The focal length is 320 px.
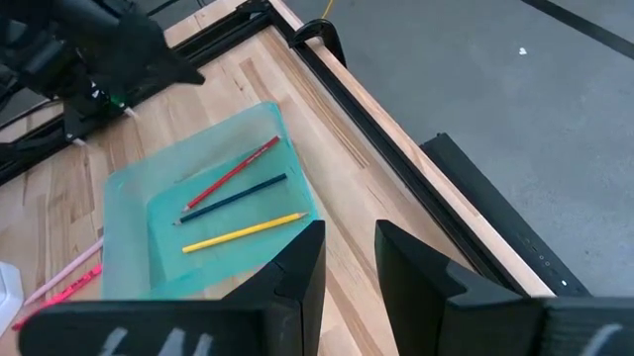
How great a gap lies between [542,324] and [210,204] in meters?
0.457

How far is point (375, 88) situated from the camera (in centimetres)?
161.5

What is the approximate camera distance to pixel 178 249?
1.414 ft

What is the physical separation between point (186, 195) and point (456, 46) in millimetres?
1610

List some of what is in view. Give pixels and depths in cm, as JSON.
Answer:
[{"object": "dark pencil", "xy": [238, 195], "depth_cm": 44.7}, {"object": "yellow pencil", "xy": [243, 232], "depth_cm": 41.6}]

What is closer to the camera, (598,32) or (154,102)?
(154,102)

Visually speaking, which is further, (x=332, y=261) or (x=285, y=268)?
(x=332, y=261)

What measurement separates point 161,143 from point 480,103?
1352 mm

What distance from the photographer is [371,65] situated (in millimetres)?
1697

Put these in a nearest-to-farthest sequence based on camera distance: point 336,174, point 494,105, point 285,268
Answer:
point 285,268 → point 336,174 → point 494,105

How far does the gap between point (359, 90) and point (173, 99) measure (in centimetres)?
34.6

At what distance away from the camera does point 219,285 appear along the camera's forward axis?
1.286ft

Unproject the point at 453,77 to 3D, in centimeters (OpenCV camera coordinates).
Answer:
(62.3, -48.9, 153.9)

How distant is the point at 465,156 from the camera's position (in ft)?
2.565

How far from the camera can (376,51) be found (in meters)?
1.739

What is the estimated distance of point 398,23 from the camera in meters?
1.816

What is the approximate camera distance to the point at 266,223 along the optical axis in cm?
41.3

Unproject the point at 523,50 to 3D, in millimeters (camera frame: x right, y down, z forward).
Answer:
(952, -612, 1517)
